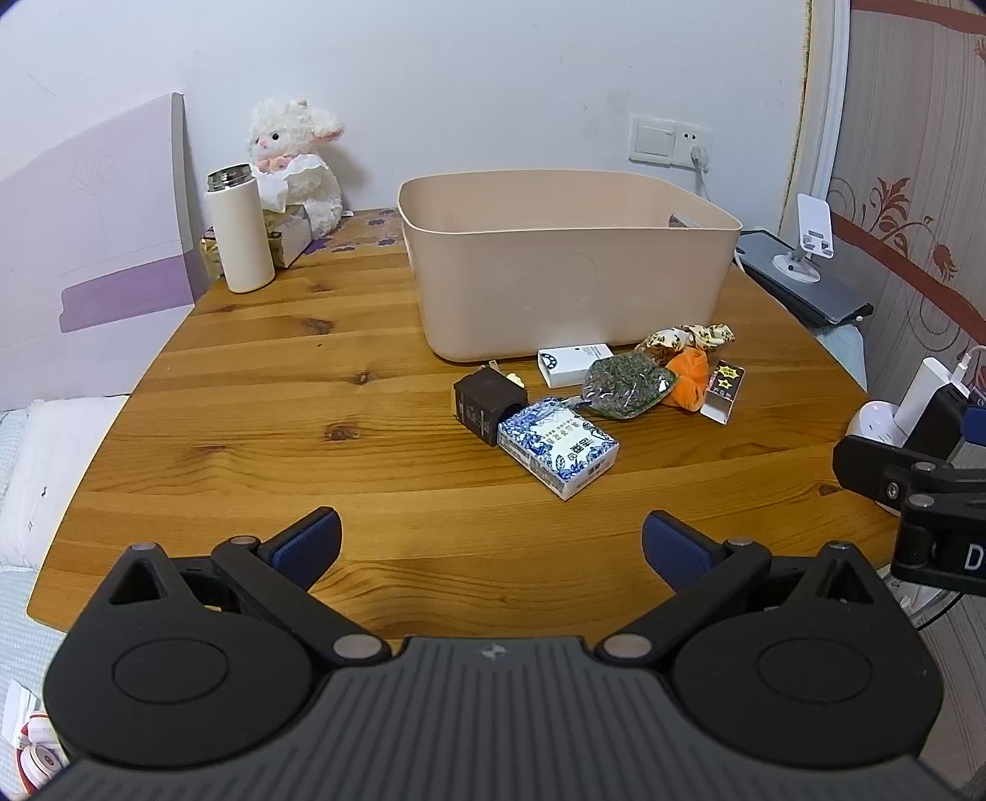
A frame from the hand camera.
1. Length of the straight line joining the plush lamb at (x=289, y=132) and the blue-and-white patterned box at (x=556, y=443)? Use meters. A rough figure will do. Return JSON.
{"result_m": 0.59}
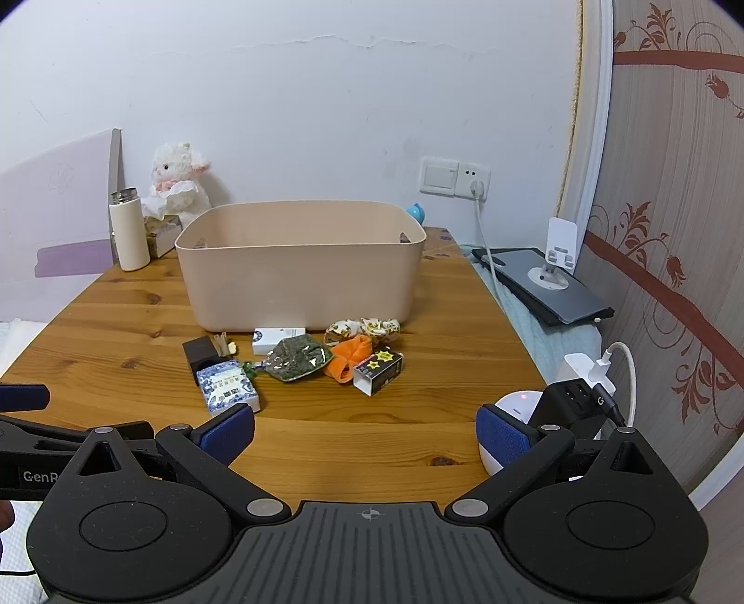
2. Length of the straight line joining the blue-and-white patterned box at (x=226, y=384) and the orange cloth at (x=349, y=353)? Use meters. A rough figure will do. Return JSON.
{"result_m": 0.13}
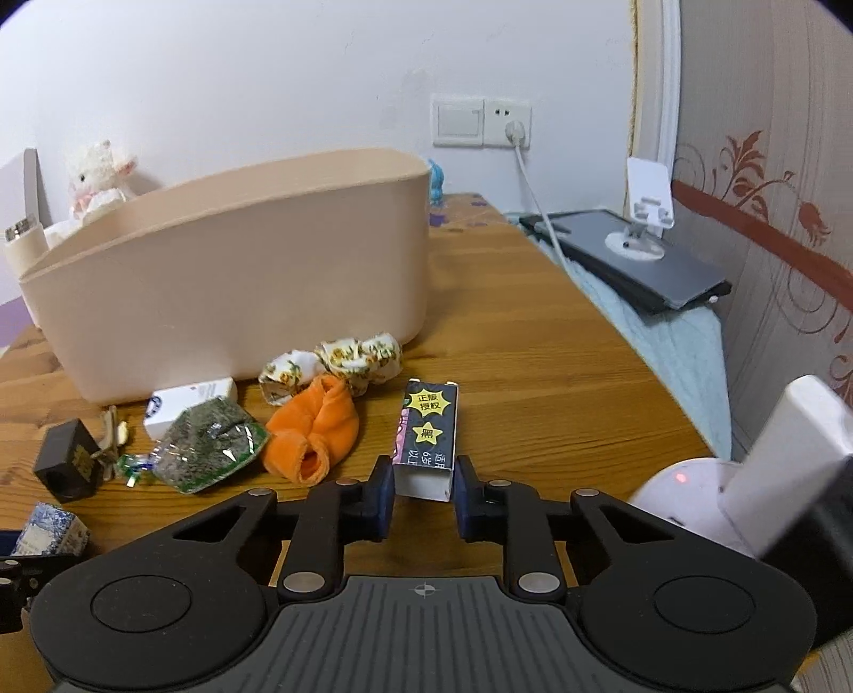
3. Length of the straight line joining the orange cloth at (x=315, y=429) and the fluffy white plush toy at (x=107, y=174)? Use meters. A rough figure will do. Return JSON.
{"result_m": 0.61}
